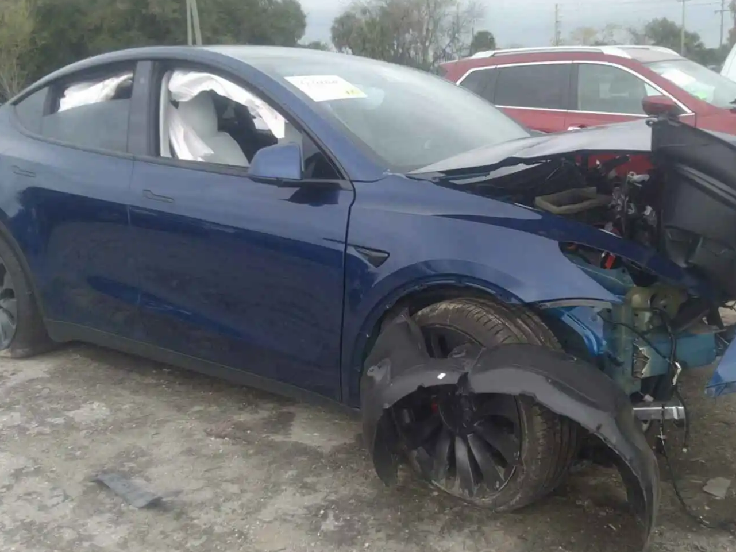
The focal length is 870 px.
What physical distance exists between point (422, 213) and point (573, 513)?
3.83 feet

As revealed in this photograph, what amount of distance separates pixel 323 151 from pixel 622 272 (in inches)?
47.1

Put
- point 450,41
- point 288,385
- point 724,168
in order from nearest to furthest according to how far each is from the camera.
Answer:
1. point 724,168
2. point 288,385
3. point 450,41

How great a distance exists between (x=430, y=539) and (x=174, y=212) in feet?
5.56

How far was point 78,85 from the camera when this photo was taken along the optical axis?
431 centimetres

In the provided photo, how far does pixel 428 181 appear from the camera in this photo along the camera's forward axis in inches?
121

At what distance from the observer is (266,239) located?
3.33 metres

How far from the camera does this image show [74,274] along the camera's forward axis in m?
4.10

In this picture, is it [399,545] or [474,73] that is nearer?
[399,545]

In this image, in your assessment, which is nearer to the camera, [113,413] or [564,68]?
[113,413]

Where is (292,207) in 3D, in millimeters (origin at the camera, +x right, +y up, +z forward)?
(-283, 262, 3295)

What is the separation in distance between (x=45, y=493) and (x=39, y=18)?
40037 mm

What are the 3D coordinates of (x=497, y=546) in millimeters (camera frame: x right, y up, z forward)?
(421, -879, 2805)

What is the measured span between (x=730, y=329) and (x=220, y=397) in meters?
2.29

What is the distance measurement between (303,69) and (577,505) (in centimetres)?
211

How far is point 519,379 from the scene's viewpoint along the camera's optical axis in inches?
103

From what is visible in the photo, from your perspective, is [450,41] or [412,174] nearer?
[412,174]

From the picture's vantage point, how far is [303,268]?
128 inches

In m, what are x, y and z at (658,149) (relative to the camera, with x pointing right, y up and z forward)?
(0.94, 0.41, 2.74)

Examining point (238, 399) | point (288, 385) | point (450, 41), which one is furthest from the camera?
point (450, 41)

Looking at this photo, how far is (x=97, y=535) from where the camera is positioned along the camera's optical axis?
298 centimetres

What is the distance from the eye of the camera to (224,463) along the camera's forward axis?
11.4 feet

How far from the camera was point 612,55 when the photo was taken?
7.87 metres
